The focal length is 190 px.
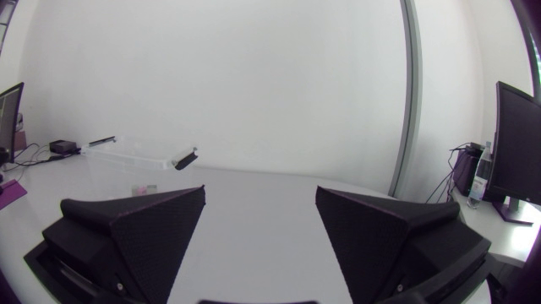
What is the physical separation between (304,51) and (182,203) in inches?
30.98

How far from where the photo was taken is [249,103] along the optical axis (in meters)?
0.761

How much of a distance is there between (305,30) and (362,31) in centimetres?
28.2

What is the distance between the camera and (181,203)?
0.244 ft

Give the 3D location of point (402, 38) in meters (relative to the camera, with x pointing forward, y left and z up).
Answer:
(0.692, -0.728, 0.541)

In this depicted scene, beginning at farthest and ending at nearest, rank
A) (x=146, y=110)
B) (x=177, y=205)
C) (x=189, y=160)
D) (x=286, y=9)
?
(x=146, y=110)
(x=286, y=9)
(x=189, y=160)
(x=177, y=205)

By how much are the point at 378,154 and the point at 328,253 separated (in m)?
0.664

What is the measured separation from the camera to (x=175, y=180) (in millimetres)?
347

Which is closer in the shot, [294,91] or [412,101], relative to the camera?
[412,101]

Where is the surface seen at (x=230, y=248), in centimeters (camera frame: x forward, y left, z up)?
(34.3, 6.6, -21.6)

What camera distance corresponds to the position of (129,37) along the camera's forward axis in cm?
67.6

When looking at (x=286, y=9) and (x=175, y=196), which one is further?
(x=286, y=9)

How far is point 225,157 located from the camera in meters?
0.807

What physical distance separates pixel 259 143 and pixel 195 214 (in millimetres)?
710

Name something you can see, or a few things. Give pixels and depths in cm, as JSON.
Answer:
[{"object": "container", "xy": [139, 151], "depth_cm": 47.4}]

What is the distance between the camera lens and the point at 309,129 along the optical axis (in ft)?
2.585

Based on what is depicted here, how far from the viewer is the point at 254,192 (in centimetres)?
61.5

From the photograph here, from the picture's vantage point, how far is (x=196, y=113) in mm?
766
